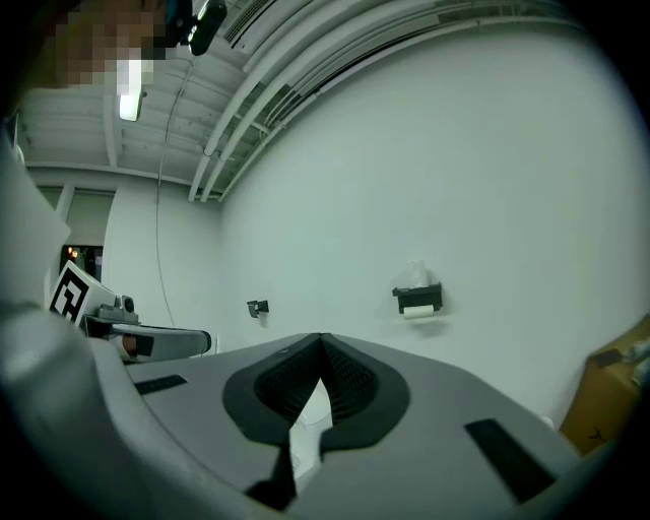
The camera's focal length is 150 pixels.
Quick check: how far is the spot at (393,200) from the spot at (210,304) in cm? It's about 241 cm.
Quick check: how far is the spot at (194,208) from the spot at (248,238) in cm? It's about 142 cm.
Quick check: how far is the spot at (450,359) from the spot at (316,251) in cm? It's about 86 cm.
Please tell me the depth of the spot at (210,304) as seen from the camera. (Unit: cm) Depth: 181 cm.
Need the closer of the spot at (248,238) and the spot at (316,251) to the camera. The spot at (316,251) sits closer.
Identify whichever of the spot at (194,208) and the spot at (393,200) lies farther from the camera. The spot at (194,208).
Tell me the distance from the camera to the spot at (450,359). (Unit: cm) About 46 cm.
What's the camera depth reading for the spot at (383,273) in cm? Roughly 67 cm from the viewpoint.
